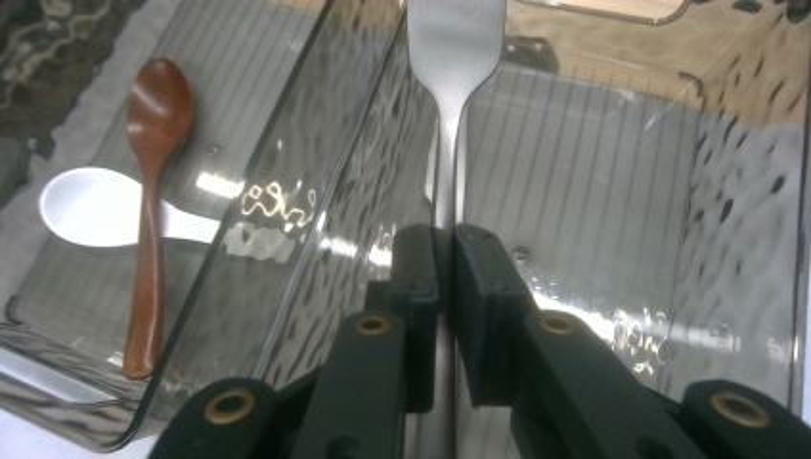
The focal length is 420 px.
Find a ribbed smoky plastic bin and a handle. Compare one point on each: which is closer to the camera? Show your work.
Ribbed smoky plastic bin: pixel (634, 131), depth ≈ 22.5 cm
Handle: pixel (144, 339), depth ≈ 19.4 cm
Compare the depths: 19.4 < 22.5
Closer to the camera: handle
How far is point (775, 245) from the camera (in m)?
0.142
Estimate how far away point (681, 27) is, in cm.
20.6
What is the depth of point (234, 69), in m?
0.260
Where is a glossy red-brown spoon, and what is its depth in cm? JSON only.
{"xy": [161, 100], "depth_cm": 23.4}
